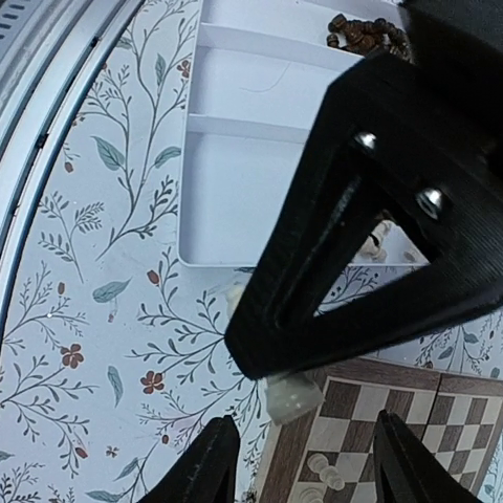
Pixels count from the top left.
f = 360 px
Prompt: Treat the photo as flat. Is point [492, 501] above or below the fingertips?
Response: Point [492, 501] appears below the fingertips in the photo.

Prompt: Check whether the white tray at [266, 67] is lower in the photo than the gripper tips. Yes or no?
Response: No.

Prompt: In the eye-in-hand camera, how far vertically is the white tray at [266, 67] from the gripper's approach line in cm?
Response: The white tray is 10.9 centimeters up.

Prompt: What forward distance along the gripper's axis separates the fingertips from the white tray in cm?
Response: Approx. 25.5 centimeters.

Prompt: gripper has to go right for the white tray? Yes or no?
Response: No

